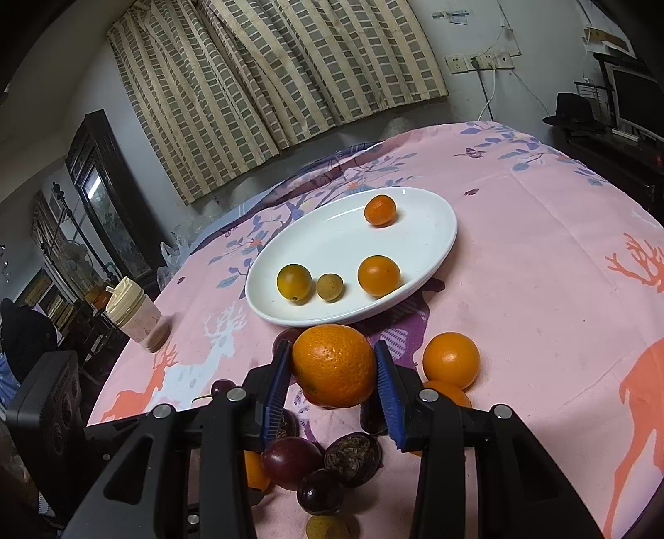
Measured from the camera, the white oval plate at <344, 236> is 35.3 centimetres away.
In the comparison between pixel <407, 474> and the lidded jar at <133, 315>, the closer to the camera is pixel <407, 474>.
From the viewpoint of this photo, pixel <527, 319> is 15.1 centimetres away.
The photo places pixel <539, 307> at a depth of 15.0 centimetres.
